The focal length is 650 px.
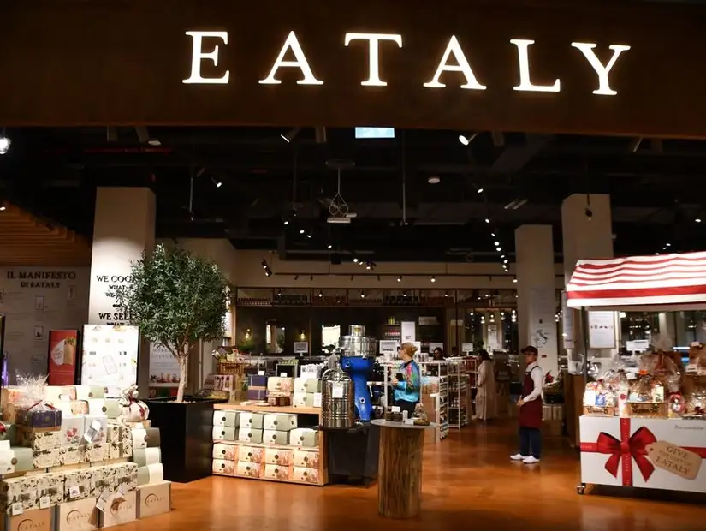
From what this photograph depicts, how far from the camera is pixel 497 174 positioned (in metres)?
9.55

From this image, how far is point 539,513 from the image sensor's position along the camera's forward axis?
5836mm

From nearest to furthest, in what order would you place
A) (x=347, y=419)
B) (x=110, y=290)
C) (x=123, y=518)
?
(x=123, y=518), (x=347, y=419), (x=110, y=290)

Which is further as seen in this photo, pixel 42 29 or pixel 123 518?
pixel 123 518

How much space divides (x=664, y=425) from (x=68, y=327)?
10.7 m

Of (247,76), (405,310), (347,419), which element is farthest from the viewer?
(405,310)

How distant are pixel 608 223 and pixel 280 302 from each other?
9.64 meters

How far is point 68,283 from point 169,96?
1113 centimetres

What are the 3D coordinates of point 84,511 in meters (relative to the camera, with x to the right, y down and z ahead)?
(-2.15, 1.97, 5.18)

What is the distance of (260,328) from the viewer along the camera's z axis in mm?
17641

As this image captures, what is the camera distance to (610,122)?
2.99m

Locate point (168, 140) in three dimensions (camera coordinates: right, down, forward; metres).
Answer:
(-2.17, -1.46, 7.62)

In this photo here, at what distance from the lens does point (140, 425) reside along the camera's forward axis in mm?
6207

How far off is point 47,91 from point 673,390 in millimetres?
6165

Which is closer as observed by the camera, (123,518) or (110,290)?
(123,518)

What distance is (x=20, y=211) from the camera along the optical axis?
8188 mm

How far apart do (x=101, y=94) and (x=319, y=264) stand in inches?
573

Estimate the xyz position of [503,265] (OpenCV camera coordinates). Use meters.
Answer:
(4.02, -0.01, 17.30)

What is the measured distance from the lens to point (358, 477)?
714cm

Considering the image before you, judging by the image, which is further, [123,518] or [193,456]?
[193,456]

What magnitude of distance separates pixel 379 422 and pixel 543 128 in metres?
3.35

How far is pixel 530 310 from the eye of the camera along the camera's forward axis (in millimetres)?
13336

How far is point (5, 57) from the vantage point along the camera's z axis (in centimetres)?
294
